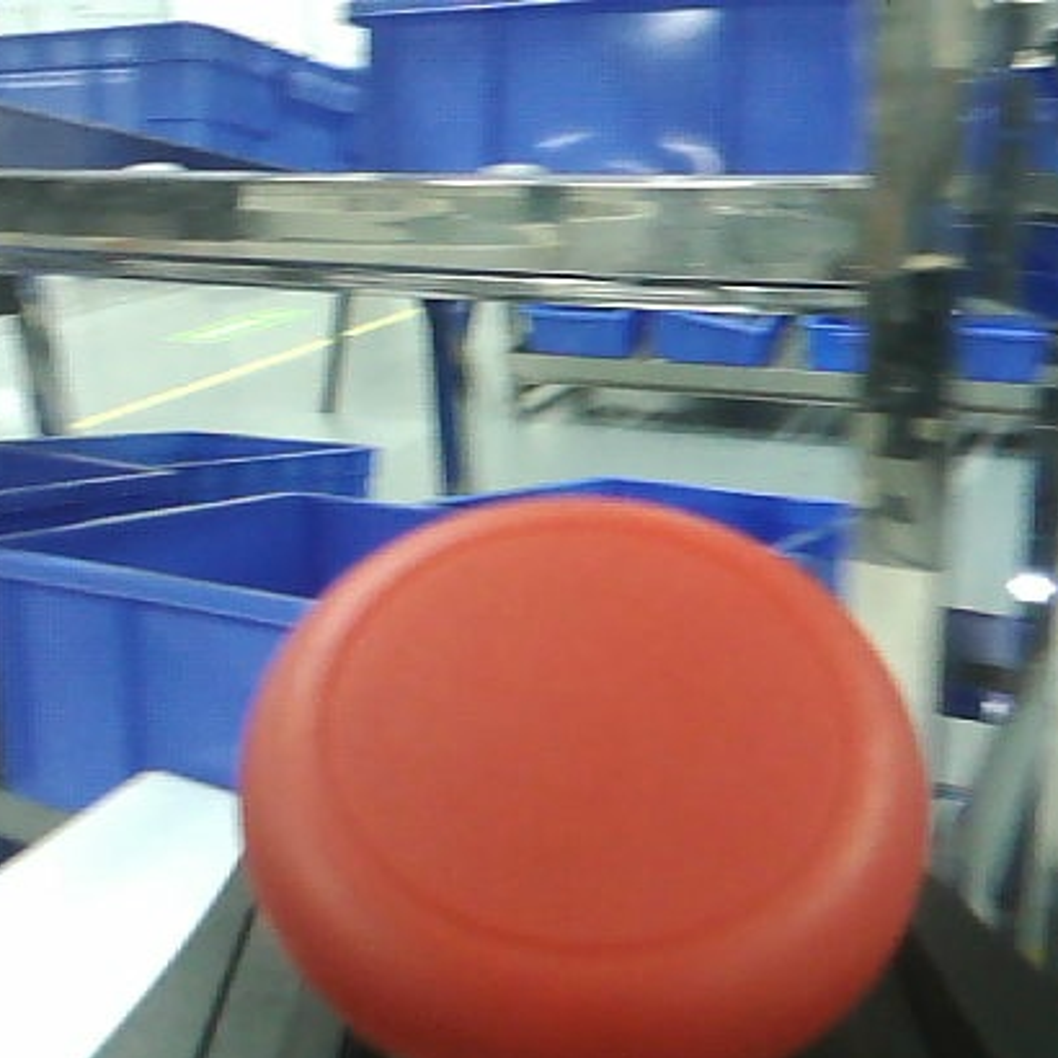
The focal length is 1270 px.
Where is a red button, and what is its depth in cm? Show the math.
Pixel: (587, 785)
Edge pixels: (246, 801), (927, 801)
Apparent span = 927 − 246 = 681 px
Physical span ≈ 4.0 cm
Distance from the camera = focal length × physical span ÷ apparent span = 1270 × 4.0 ÷ 681 = 7.5 cm
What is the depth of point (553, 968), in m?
0.068
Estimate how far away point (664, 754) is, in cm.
7.6
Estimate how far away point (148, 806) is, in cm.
73.7
